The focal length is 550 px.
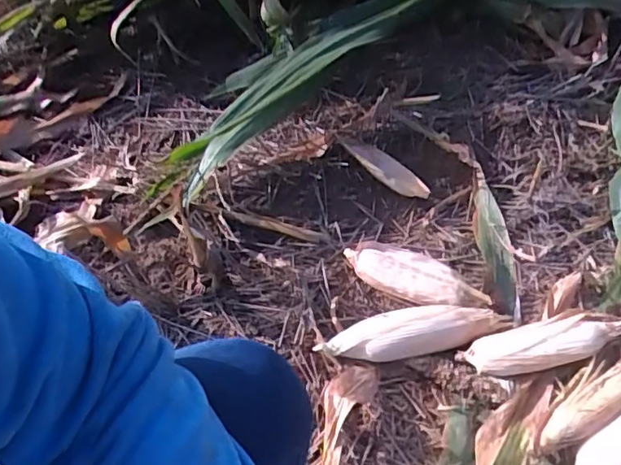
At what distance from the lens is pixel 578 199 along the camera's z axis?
43.42 inches

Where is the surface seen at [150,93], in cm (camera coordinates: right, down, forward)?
(-44.7, -38.9, 153.5)

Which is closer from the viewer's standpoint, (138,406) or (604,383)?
(138,406)

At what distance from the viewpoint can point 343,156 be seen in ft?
3.86

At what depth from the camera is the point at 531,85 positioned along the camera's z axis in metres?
1.31

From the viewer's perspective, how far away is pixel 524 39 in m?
1.54

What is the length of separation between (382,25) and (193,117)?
0.53m

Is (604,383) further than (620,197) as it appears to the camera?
No

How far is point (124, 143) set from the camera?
1371mm

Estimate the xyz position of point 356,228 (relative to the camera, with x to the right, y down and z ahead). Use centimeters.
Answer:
(9.1, -0.7, 109.2)

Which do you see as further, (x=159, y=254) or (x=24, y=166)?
(x=24, y=166)

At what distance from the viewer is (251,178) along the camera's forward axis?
3.865 feet

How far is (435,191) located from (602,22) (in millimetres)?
692

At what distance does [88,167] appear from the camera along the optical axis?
50.34 inches

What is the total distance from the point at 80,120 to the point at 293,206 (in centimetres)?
71.1

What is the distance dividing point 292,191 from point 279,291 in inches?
10.12

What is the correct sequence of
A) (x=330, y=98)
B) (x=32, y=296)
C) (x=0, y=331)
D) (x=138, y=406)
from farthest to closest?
1. (x=330, y=98)
2. (x=138, y=406)
3. (x=32, y=296)
4. (x=0, y=331)

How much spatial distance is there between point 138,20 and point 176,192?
1.00 m

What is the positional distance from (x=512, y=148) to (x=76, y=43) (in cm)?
137.4

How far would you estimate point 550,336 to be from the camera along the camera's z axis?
33.67 inches

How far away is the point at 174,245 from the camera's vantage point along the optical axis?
3.589 ft

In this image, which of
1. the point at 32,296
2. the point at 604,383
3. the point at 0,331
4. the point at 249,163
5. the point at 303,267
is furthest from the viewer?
the point at 249,163

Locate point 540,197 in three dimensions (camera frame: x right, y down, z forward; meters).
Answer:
(0.457, -0.070, 1.103)
